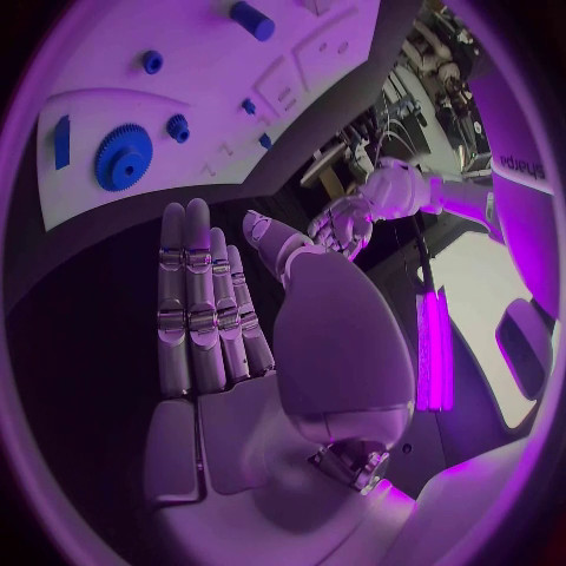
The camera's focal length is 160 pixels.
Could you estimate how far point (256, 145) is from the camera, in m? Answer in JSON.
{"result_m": 0.281}
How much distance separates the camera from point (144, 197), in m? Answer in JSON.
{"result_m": 0.172}
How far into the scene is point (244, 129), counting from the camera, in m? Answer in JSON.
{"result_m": 0.213}
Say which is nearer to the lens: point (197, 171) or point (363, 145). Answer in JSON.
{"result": "point (197, 171)"}
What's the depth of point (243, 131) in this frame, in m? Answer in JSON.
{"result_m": 0.216}
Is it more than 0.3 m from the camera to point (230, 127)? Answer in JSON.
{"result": false}
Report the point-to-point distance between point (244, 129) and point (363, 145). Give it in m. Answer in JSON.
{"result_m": 1.404}
